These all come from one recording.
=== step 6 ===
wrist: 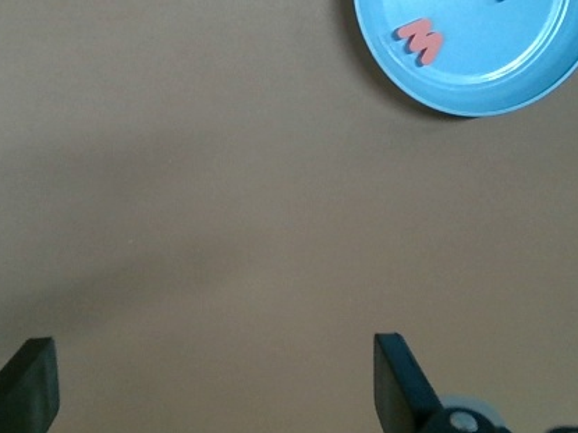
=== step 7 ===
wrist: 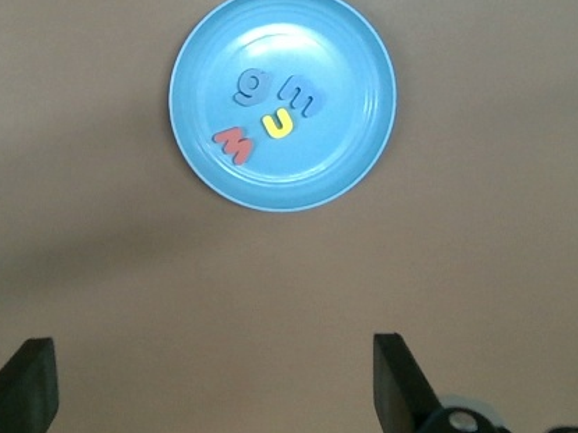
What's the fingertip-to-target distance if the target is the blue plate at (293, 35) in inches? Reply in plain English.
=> Distance from the fingertips to the blue plate at (293, 35): 13.8 in.
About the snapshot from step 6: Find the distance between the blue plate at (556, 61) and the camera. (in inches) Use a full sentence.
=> The blue plate at (556, 61) is at a depth of 16.0 in.
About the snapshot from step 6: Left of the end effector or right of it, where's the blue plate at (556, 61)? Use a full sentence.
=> Measured against the claw, the blue plate at (556, 61) lies right.
